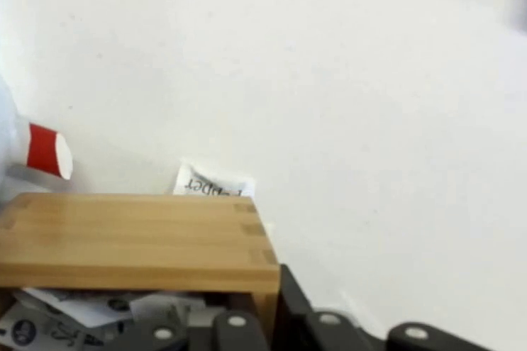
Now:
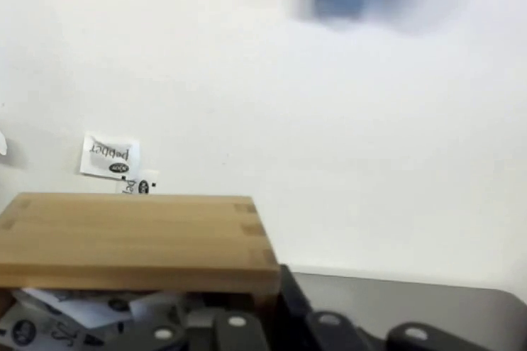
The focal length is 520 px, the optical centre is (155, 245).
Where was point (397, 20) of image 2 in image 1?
out of view
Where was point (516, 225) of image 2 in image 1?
out of view
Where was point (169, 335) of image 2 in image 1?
on the gripper
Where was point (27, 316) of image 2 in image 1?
moved
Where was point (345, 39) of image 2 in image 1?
out of view
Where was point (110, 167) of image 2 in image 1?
hidden
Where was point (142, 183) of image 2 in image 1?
hidden
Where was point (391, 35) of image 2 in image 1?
out of view
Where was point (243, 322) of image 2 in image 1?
on the gripper
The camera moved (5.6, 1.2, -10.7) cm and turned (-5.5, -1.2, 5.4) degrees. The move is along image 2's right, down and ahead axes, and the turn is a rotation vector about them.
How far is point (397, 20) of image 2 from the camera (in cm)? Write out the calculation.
In image 1: out of view, so can't triangulate
Estimated depth ≈ 30.2 cm
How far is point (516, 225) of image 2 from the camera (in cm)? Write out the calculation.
In image 1: out of view, so can't triangulate
Estimated depth ≈ 37.7 cm
